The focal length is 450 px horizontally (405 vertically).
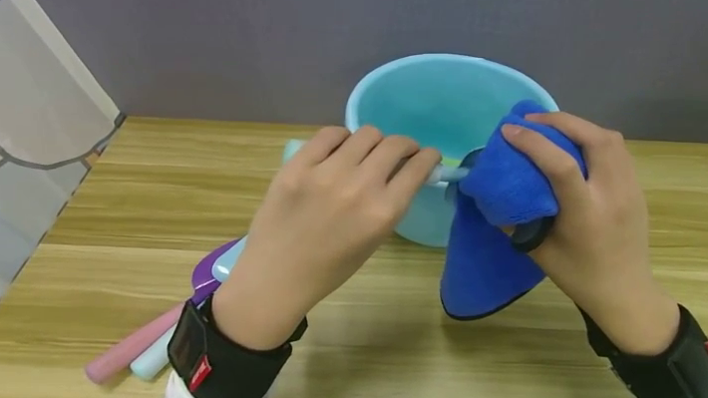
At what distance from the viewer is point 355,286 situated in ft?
1.744

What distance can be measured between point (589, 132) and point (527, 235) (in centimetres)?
7.9

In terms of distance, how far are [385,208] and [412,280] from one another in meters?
0.308

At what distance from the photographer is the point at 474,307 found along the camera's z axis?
1.251 feet

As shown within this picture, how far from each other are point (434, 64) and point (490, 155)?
260 mm

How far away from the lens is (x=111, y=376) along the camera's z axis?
46.0 cm

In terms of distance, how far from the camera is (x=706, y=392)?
0.278 metres

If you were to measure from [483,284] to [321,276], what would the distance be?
0.168 m

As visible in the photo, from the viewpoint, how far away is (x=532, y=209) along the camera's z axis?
0.251 metres

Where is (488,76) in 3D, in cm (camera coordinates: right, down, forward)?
(14.8, -14.9, 47.2)

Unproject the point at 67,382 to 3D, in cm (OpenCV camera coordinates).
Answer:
(-26.9, 19.1, 48.0)

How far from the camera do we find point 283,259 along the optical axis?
0.250 metres

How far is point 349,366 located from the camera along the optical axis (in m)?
0.470

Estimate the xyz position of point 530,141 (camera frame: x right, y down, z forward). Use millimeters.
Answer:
(105, -37, 256)

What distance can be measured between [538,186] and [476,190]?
4.0 centimetres

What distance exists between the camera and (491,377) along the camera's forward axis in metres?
0.447

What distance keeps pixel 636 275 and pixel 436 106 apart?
12.52 inches

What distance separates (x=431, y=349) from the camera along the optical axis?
47.2cm
